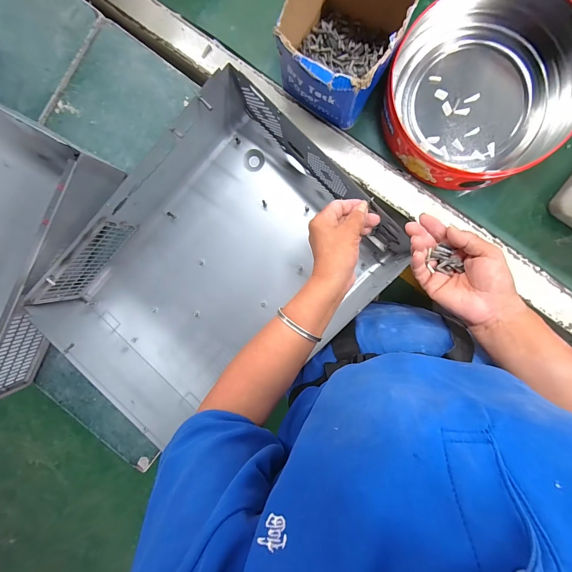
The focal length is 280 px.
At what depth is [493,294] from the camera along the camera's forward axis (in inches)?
10.97

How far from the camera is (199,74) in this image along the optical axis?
0.45m

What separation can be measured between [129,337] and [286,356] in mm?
332

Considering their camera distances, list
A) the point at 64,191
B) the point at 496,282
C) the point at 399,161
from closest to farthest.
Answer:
1. the point at 496,282
2. the point at 64,191
3. the point at 399,161

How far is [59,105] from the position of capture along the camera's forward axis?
48.0 centimetres

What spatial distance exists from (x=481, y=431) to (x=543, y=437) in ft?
0.10

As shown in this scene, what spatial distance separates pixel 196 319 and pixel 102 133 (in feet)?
1.16

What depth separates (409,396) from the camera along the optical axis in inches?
7.70

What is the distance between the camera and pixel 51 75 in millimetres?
482

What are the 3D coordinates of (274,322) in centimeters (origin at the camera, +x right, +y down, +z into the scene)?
(-1.3, 4.0, 30.7)

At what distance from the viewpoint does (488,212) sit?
43.2 cm

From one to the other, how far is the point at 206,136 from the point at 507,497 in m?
0.48

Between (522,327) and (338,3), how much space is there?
1.640ft

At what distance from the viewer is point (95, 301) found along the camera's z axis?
19.27 inches

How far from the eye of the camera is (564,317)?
1.410 feet

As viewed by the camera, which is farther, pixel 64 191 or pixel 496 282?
pixel 64 191

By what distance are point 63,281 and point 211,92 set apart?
1.077 feet

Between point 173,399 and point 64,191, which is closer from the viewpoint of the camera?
point 64,191

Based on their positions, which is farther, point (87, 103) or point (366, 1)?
point (87, 103)

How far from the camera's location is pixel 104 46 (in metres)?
0.46

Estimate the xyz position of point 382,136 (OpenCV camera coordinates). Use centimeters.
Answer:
(15.1, -23.4, 44.6)

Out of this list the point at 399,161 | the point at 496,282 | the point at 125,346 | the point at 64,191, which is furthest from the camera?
the point at 125,346

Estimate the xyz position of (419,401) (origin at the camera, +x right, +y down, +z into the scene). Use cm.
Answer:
(9.0, 7.8, 19.1)
